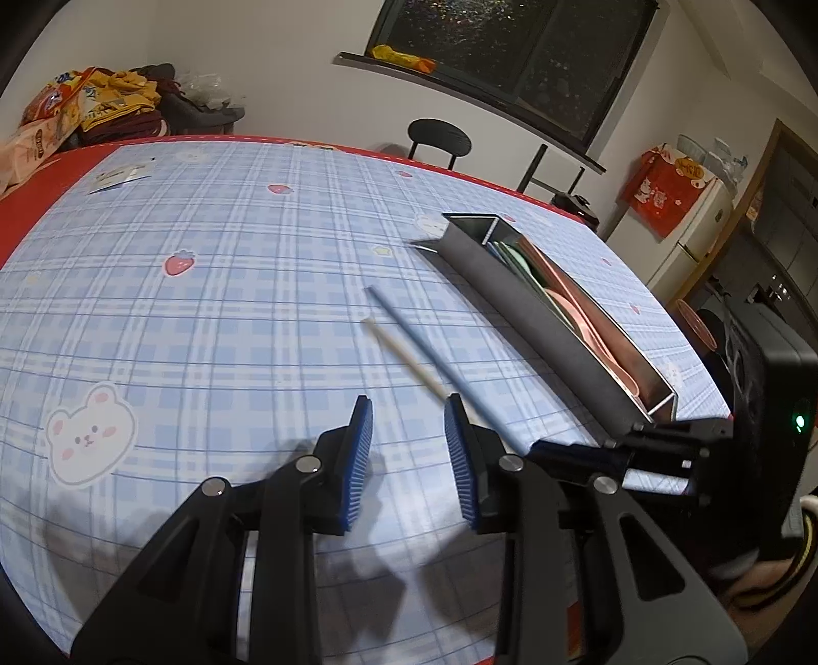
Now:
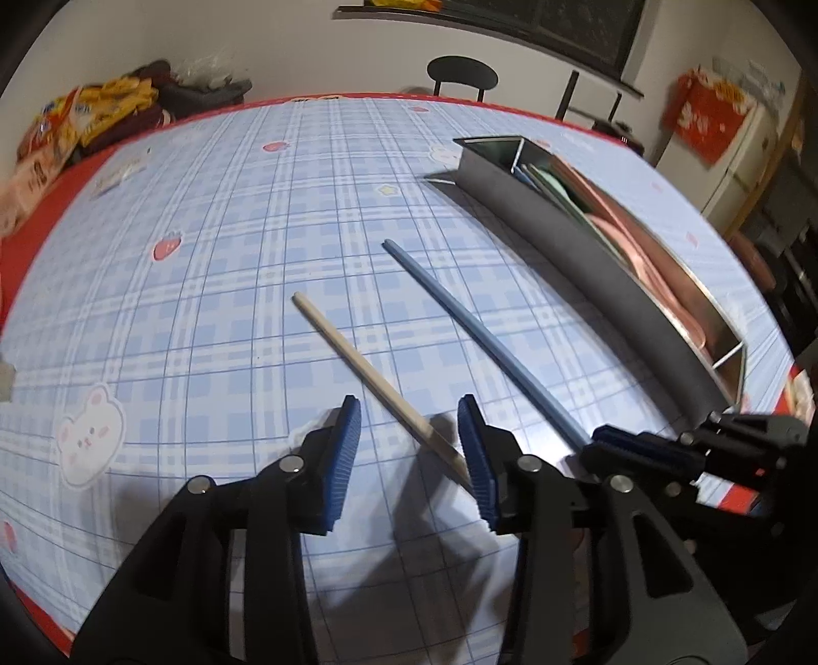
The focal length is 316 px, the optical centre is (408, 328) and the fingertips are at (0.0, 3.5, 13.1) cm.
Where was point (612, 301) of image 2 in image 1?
[562, 358]
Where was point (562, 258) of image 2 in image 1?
[522, 323]
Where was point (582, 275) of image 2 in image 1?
[538, 338]
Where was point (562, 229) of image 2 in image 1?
[523, 300]
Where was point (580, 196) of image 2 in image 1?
[540, 272]
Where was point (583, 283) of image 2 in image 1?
[538, 345]
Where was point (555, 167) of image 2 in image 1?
[521, 245]
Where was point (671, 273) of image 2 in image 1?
[612, 338]
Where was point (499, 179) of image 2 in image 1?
[476, 253]
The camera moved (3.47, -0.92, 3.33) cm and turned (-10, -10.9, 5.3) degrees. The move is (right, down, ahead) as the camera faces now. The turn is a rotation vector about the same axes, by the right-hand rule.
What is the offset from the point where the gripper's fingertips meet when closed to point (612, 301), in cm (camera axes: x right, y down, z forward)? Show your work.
In image 1: (562, 358)
Lens distortion: too large to triangulate
Depth ≈ 17.2 cm
Right of the camera ≈ 13.1 cm
Down from the camera ≈ -1.7 cm
From the fingertips = (right, down, depth) − fingertips = (13.1, -1.7, 17.2) − (0.0, 3.5, 13.1) = (13.1, -5.2, 4.1) cm
Between the fingers? no
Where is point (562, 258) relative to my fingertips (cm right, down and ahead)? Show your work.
In image 1: (522, 323)
Lens distortion: too large to triangulate
Depth ≈ 19.4 cm
Right of the camera ≈ 10.5 cm
Down from the camera ≈ -4.8 cm
From the fingertips = (right, down, depth) − fingertips = (10.5, -4.8, 19.4) − (0.0, 3.5, 13.1) = (10.5, -8.3, 6.3) cm
Between the fingers? no
